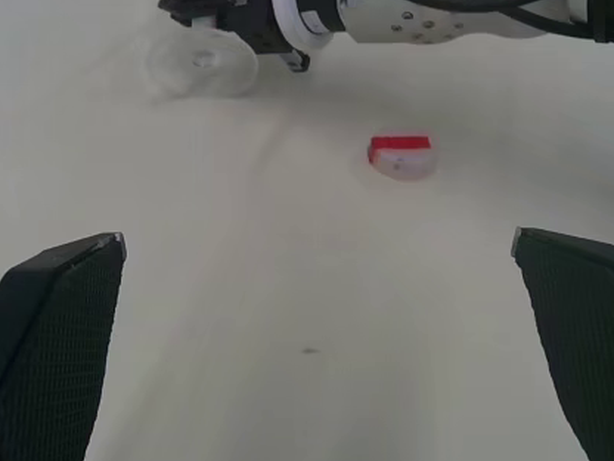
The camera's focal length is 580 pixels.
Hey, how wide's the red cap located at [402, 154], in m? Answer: Roughly 0.040 m.
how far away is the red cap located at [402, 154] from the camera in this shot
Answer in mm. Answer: Estimated at 339 mm.
